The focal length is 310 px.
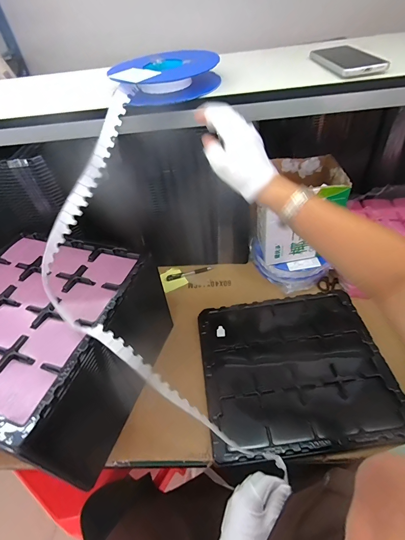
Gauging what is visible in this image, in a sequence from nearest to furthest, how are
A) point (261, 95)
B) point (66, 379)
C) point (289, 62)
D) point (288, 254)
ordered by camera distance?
point (66, 379) < point (261, 95) < point (289, 62) < point (288, 254)

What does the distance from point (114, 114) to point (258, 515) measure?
66.8cm

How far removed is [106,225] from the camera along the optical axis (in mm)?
806

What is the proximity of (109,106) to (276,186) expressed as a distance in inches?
13.67

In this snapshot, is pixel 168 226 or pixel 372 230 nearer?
pixel 372 230

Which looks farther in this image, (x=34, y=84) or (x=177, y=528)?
(x=34, y=84)

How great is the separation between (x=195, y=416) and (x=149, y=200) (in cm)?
51.5

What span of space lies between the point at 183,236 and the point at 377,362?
552mm

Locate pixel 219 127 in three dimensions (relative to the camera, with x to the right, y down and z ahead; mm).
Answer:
(22, -192, 413)

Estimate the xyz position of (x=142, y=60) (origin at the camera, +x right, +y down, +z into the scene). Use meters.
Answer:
(-0.118, -0.412, 0.602)

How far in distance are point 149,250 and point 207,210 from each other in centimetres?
21.4

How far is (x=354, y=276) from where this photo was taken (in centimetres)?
40.1

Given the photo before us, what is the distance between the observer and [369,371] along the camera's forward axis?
0.617m

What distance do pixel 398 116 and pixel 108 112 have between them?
789 millimetres

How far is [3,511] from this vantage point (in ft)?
4.512

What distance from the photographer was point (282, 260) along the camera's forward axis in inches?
30.92

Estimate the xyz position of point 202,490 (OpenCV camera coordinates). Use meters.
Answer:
(0.001, 0.509, 0.706)

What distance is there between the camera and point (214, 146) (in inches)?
16.70

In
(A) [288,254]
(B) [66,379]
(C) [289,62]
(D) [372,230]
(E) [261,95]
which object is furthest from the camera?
(A) [288,254]

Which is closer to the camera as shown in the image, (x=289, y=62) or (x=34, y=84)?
(x=289, y=62)

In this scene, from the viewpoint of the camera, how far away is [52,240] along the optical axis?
54.4 cm

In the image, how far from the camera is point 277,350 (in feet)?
2.263

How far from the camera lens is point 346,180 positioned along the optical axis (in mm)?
667
